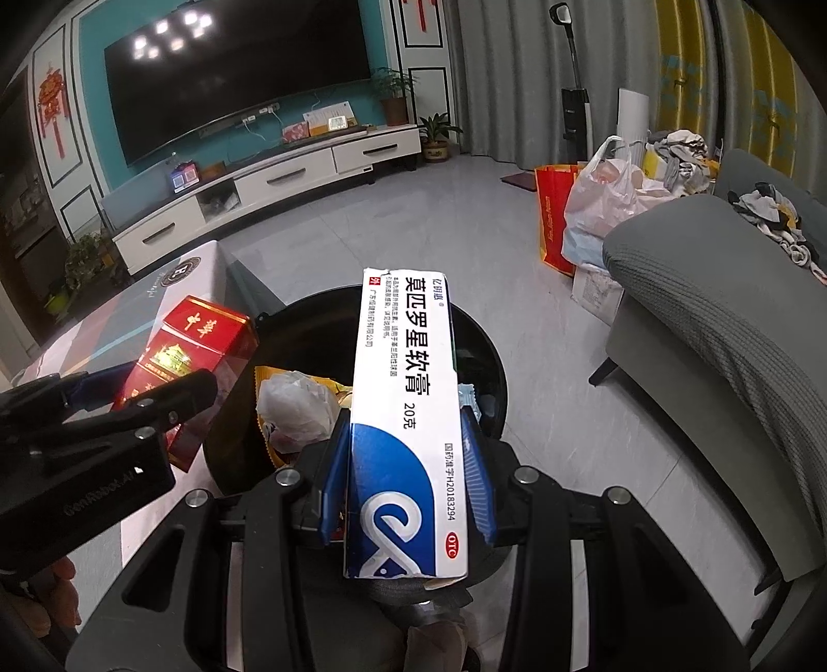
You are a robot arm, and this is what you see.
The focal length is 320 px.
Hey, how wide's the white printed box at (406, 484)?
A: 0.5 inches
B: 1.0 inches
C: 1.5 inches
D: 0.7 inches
C
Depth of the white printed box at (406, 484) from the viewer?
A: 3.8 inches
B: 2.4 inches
A
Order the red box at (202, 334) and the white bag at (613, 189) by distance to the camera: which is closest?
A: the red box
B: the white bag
A
